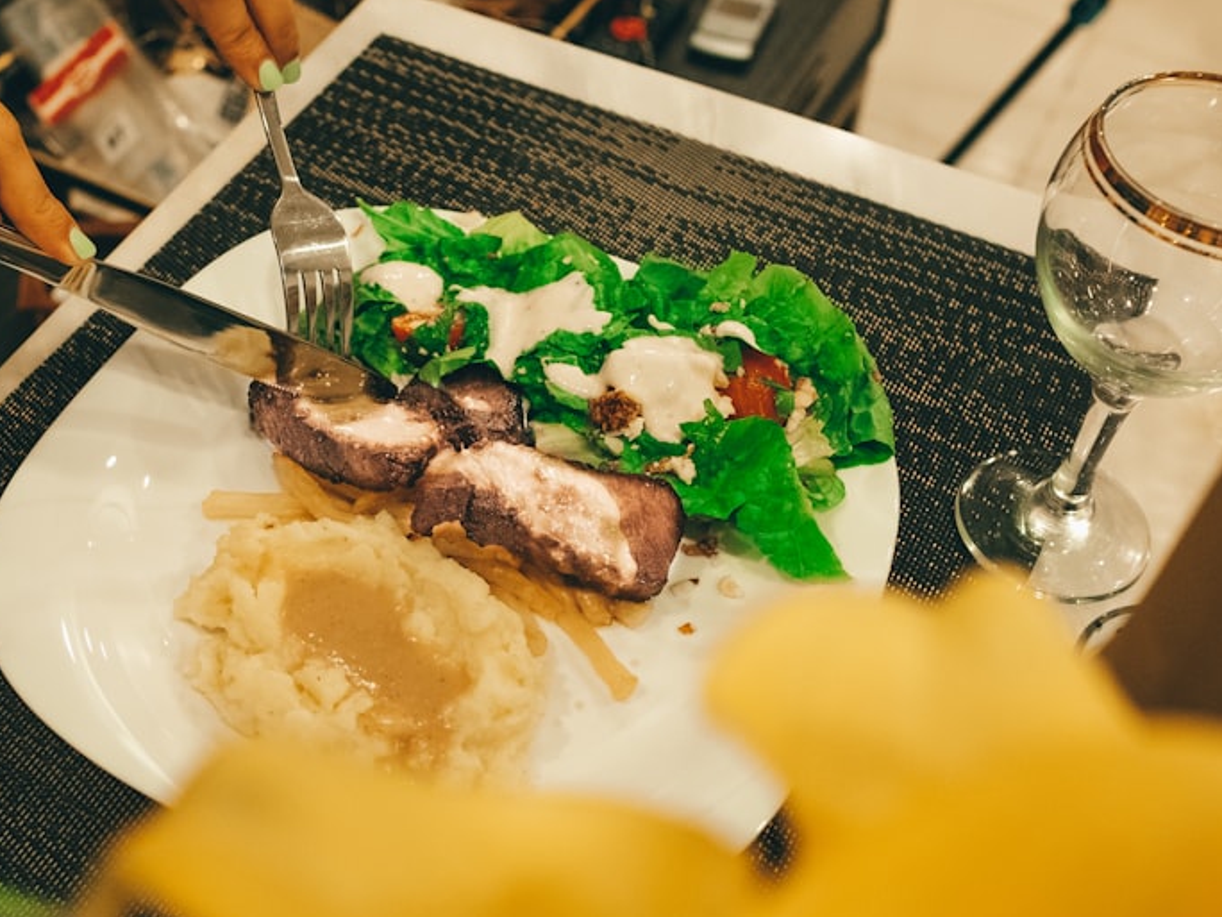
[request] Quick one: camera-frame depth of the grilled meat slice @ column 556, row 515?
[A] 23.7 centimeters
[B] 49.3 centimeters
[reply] [B] 49.3 centimeters
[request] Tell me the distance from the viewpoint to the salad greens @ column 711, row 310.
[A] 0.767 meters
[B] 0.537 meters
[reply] [B] 0.537 meters
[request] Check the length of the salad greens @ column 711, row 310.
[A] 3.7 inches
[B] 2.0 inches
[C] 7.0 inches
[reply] [C] 7.0 inches
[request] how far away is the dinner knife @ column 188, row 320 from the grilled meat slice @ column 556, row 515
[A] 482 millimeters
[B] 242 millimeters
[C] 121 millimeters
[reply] [C] 121 millimeters
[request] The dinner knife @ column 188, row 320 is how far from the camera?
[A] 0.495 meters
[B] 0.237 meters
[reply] [A] 0.495 meters
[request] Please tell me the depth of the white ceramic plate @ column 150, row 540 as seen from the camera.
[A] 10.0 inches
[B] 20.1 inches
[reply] [B] 20.1 inches
